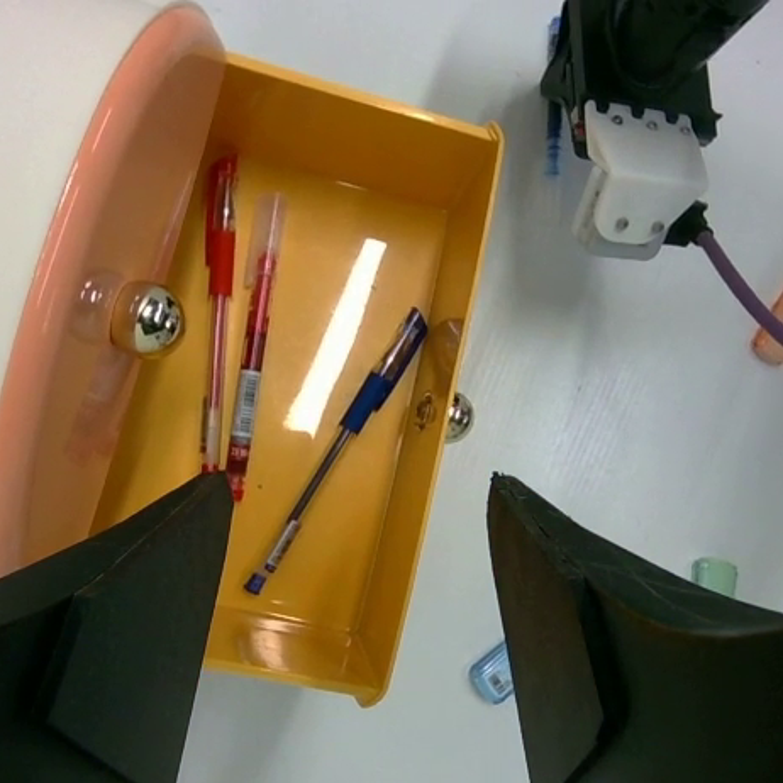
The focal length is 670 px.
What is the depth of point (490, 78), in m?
0.441
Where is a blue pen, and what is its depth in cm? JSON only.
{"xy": [394, 365], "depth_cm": 30.6}
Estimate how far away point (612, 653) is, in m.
0.072
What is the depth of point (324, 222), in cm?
31.1
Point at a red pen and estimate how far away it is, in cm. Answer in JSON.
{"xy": [261, 266], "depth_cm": 30.2}
